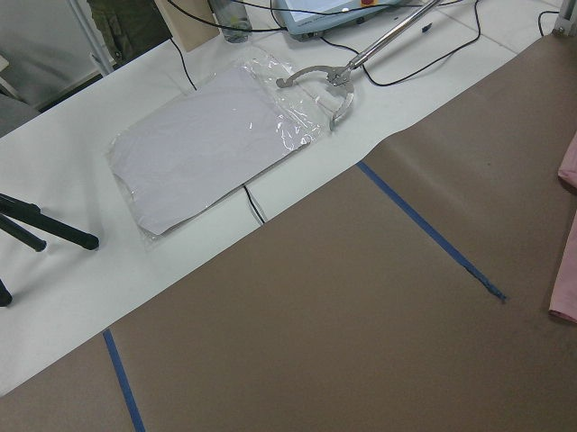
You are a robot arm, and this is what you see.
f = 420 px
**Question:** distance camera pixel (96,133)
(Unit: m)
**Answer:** roughly 0.904 m

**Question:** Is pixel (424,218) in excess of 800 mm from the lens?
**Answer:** no

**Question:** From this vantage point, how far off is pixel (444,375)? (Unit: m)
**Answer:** roughly 0.423 m

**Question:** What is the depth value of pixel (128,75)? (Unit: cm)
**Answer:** roughly 99.0 cm

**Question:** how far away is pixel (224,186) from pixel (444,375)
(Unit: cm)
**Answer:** roughly 47.1 cm

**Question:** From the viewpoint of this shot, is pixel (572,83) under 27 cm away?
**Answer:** no

